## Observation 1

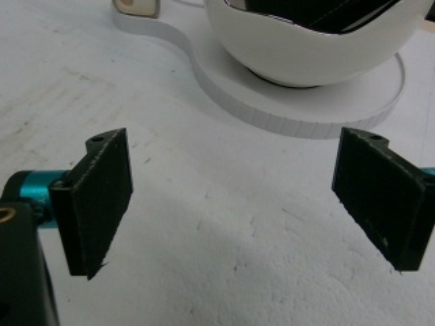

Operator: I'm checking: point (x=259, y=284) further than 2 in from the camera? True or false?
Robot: True.
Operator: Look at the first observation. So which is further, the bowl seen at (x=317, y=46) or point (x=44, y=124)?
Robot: Point (x=44, y=124).
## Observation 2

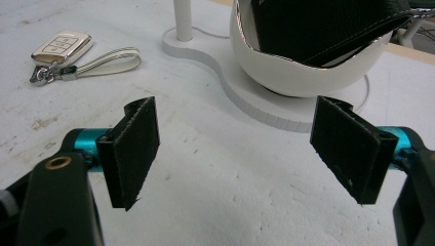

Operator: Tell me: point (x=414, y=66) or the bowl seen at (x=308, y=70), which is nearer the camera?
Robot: Should be the bowl seen at (x=308, y=70).
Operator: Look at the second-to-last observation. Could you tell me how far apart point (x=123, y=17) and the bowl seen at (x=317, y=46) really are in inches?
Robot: About 7.0 in apart.
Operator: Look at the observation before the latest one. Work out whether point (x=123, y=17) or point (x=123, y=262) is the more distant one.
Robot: The farther one is point (x=123, y=17).
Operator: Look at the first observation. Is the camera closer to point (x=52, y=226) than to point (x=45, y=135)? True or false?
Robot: True.
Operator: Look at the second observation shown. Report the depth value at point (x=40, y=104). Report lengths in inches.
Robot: Roughly 8.8 in.
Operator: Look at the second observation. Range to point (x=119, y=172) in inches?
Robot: Roughly 2.9 in from the viewpoint.
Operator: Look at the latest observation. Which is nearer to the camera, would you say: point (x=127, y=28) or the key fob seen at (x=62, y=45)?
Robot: Going with the key fob seen at (x=62, y=45).
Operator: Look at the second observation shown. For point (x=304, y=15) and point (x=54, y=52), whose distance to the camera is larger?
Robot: Looks like point (x=54, y=52).
